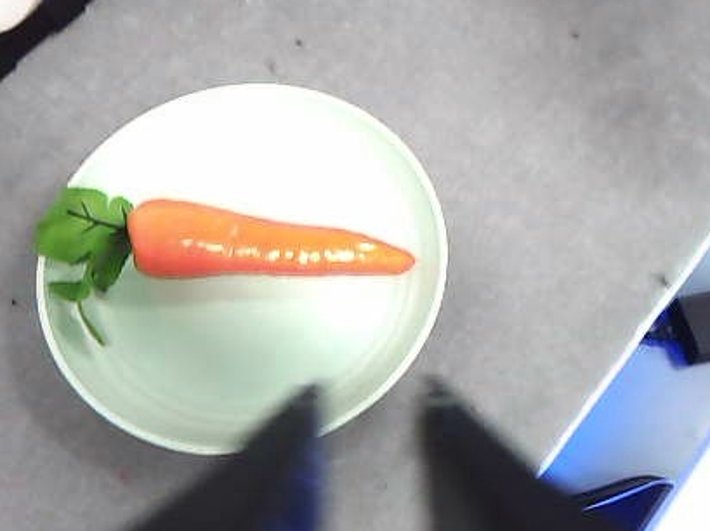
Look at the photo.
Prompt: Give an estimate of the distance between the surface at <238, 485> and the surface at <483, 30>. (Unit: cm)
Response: 41.4 centimeters

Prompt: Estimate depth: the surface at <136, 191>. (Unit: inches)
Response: 16.6 inches

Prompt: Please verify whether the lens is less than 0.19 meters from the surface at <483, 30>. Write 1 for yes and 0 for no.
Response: 0

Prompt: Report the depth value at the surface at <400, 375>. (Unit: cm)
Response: 36.2 centimeters

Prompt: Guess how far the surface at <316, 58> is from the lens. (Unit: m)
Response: 0.461 meters

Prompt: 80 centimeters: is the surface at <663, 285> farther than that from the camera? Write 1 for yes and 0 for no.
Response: 0

